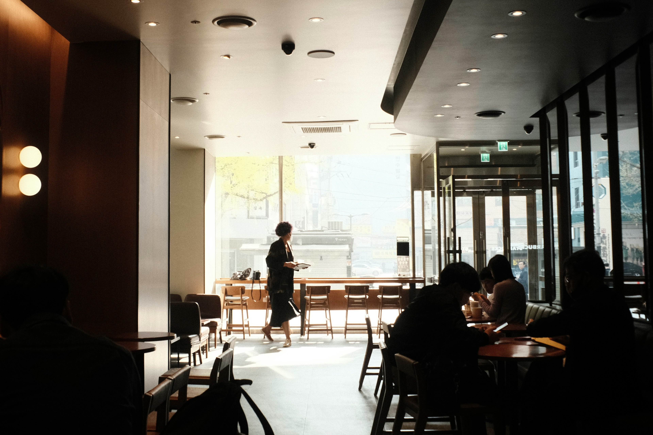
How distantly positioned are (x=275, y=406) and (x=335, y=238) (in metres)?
6.16

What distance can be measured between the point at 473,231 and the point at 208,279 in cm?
482

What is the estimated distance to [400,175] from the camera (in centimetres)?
1095

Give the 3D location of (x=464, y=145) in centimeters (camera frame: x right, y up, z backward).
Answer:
(236, 122, -906)

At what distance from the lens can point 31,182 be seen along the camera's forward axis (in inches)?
161

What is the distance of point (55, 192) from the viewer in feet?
14.7

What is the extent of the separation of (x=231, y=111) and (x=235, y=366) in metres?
3.28

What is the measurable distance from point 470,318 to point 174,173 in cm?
651

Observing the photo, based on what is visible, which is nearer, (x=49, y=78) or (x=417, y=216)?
(x=49, y=78)

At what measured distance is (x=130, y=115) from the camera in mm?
4434

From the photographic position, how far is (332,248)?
10883 millimetres

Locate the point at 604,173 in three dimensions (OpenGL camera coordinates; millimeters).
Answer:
(2354, 371, -4504)

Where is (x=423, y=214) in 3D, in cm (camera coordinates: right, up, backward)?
(191, 5, -1047)

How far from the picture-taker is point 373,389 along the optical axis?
554 cm

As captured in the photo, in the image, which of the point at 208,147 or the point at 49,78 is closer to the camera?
the point at 49,78

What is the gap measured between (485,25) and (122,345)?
310 centimetres

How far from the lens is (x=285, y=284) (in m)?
8.19

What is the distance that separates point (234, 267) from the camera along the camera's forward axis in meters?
10.7

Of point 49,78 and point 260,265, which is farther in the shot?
point 260,265

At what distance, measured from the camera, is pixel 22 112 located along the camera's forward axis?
422cm

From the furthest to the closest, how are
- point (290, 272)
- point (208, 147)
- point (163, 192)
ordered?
point (208, 147)
point (290, 272)
point (163, 192)

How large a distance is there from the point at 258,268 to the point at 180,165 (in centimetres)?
254

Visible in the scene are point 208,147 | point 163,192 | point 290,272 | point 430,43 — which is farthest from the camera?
point 208,147
